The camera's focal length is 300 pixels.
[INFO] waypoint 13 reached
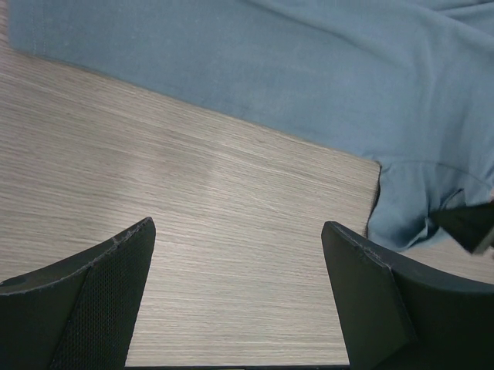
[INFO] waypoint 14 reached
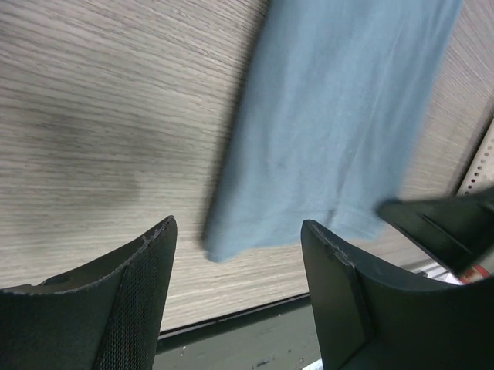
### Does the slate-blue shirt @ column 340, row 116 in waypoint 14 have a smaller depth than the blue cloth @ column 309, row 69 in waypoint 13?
yes

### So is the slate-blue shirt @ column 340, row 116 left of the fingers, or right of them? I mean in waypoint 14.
right

